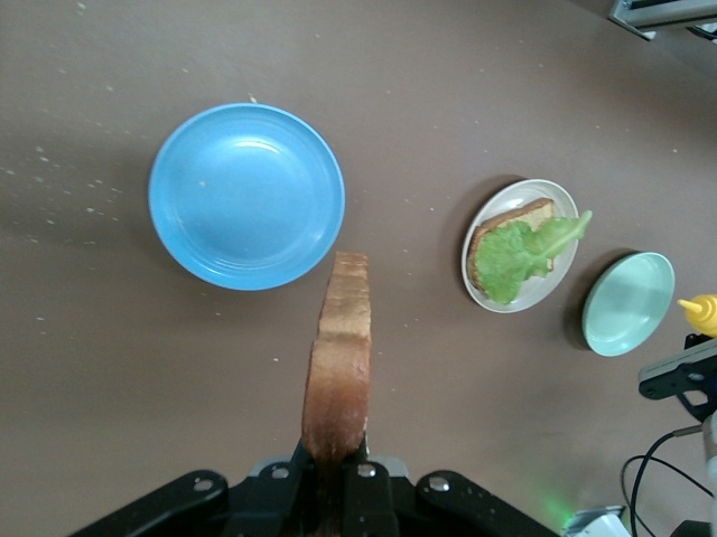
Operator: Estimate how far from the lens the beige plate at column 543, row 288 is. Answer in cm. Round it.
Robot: roughly 66cm
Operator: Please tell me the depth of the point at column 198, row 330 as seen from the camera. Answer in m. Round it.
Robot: roughly 0.51m
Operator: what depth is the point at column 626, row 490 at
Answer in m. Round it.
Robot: roughly 1.02m
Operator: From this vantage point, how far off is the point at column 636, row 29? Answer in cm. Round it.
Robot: roughly 56cm
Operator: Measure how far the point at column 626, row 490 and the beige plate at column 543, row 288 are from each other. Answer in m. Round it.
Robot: roughly 0.70m
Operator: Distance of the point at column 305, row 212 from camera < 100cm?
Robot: yep
